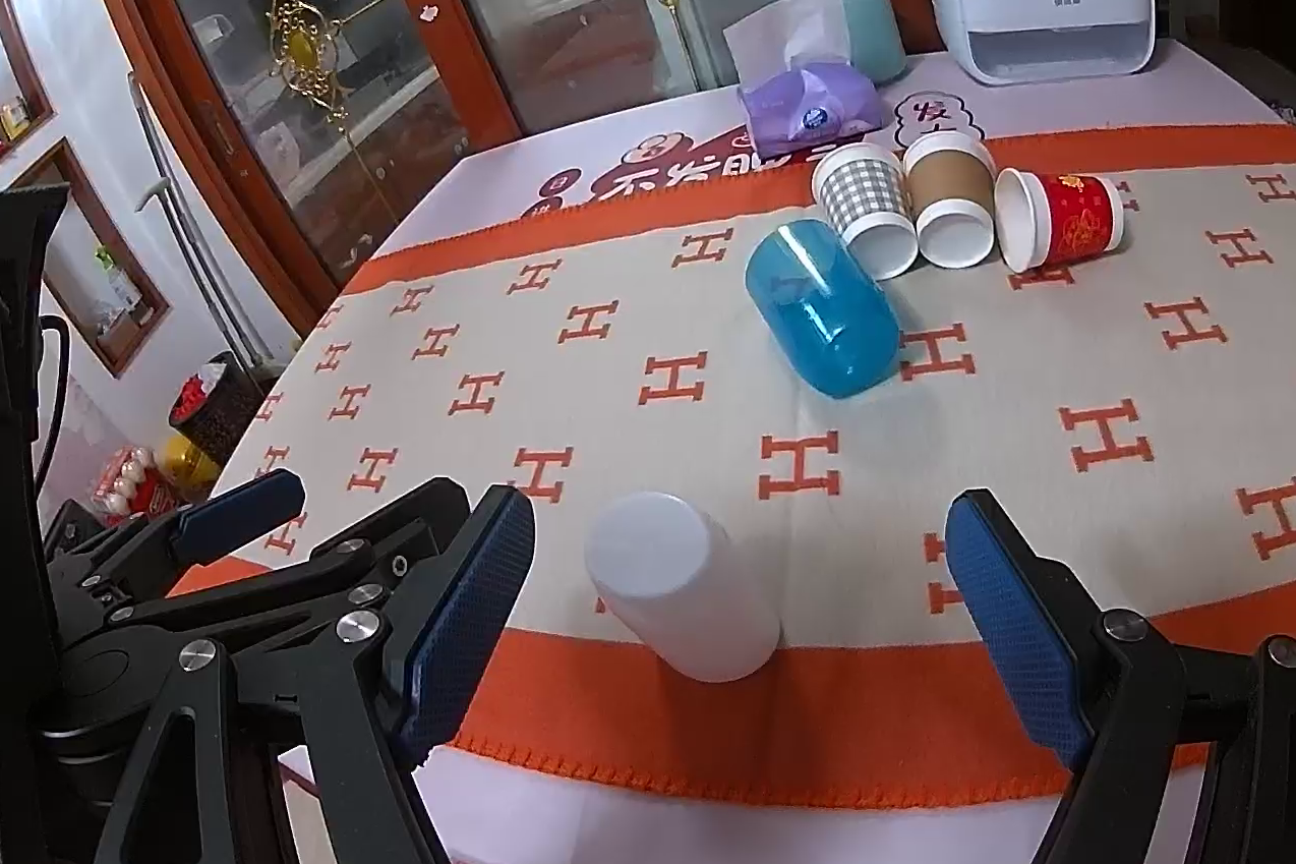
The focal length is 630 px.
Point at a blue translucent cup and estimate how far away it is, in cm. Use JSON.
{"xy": [827, 312], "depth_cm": 35.5}
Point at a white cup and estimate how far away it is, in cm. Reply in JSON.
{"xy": [663, 565], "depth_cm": 22.1}
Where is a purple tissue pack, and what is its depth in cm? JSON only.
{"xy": [811, 106], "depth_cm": 60.2}
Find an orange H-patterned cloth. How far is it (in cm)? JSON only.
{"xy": [1240, 418], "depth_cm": 27.3}
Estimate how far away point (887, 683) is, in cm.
24.5
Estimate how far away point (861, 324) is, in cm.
34.8
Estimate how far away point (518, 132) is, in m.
0.949
